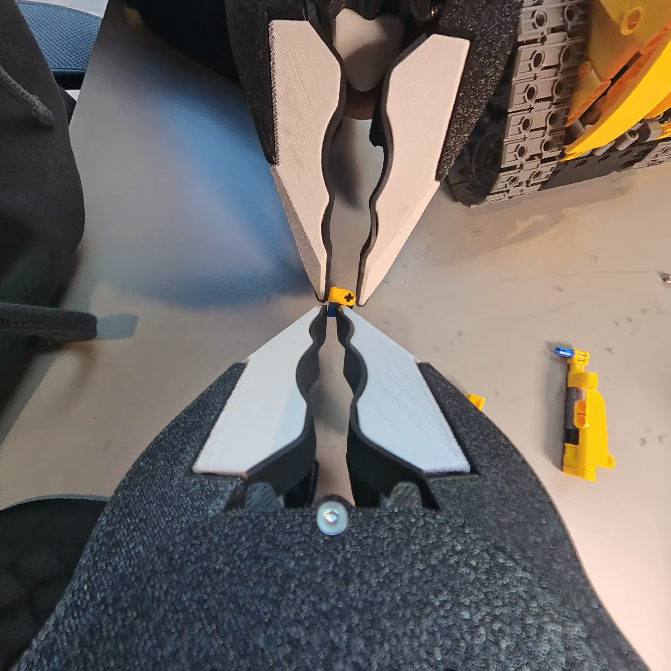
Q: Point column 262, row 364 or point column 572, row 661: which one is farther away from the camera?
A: Point column 262, row 364 lies farther out.
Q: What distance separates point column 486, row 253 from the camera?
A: Looks like 18.4 centimeters.
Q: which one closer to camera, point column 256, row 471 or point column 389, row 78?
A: Point column 256, row 471, it seems.
